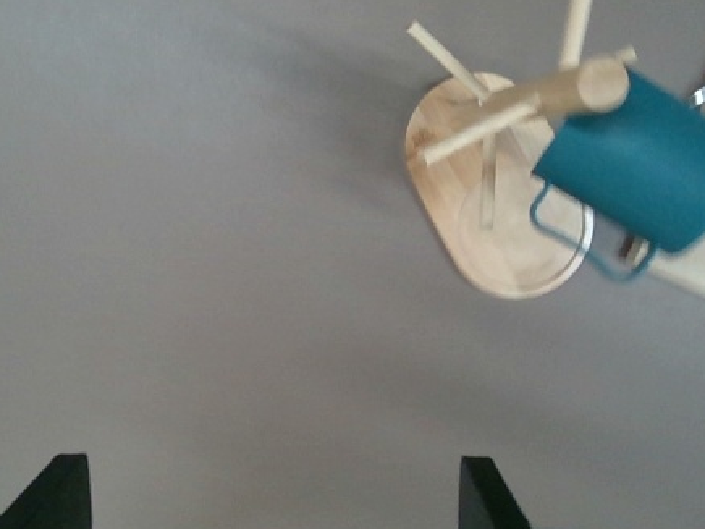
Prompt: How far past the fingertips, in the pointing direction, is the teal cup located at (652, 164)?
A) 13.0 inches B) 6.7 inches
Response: B

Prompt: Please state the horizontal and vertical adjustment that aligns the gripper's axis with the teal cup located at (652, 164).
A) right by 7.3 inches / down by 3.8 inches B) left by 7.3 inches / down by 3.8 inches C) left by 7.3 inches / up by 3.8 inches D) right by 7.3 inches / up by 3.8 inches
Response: D

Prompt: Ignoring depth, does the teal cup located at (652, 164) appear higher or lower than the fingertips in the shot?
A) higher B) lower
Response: A

